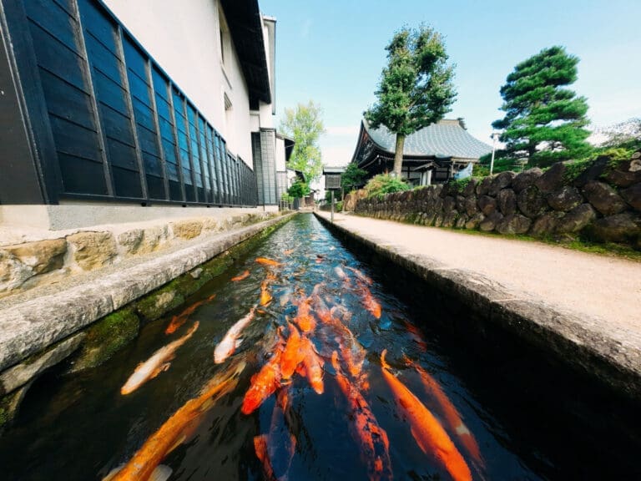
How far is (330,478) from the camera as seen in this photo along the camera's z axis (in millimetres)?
934

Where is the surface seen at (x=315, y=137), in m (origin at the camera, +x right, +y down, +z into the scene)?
(-0.74, -14.01, 28.69)

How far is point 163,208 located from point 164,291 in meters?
1.73

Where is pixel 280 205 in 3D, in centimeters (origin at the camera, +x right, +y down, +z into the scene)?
(-358, -321, 1908)

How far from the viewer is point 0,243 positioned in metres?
1.33

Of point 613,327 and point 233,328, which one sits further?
point 233,328

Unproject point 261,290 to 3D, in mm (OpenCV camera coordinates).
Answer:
(-799, 675, 2867)

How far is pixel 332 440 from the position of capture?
1088mm

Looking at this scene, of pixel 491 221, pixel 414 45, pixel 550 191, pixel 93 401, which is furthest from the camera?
pixel 414 45

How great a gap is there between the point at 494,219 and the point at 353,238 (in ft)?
10.2

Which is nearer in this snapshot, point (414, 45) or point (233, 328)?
point (233, 328)

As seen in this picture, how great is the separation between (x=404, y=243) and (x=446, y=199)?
363cm

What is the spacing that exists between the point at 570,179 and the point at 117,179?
6369mm

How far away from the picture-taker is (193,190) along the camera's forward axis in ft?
13.9

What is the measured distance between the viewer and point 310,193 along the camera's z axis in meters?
38.4

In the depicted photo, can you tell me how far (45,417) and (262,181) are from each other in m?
12.3

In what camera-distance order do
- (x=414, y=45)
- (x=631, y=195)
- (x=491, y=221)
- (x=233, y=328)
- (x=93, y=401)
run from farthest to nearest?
(x=414, y=45) → (x=491, y=221) → (x=631, y=195) → (x=233, y=328) → (x=93, y=401)

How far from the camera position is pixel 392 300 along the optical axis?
264 cm

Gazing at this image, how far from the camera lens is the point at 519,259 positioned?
2768 millimetres

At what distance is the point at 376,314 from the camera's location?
7.54 ft

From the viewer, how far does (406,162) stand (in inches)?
683

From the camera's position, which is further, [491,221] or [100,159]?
[491,221]

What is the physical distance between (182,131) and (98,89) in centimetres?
185
